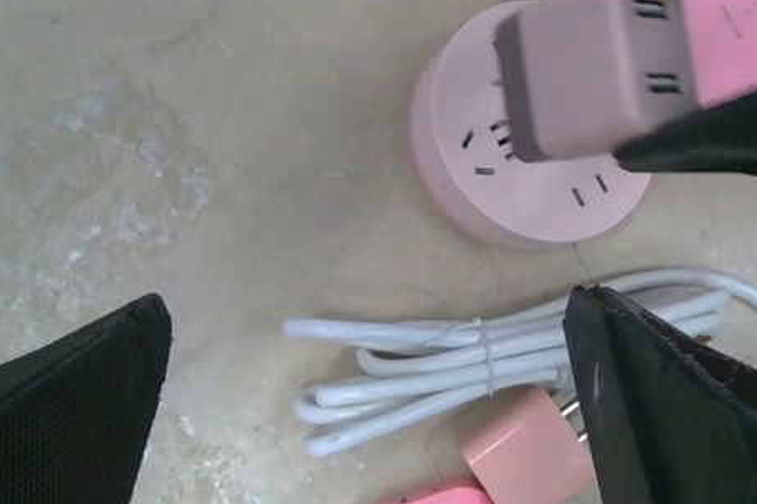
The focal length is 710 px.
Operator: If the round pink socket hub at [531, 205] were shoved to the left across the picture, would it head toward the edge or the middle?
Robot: The middle
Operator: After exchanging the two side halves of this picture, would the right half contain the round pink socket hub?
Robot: No
